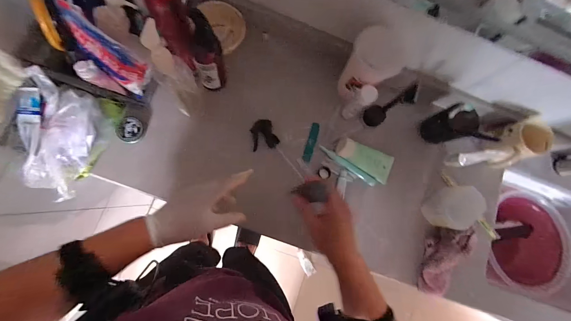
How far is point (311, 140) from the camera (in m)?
0.564
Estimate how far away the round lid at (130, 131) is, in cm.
50.7
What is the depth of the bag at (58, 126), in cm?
44.8
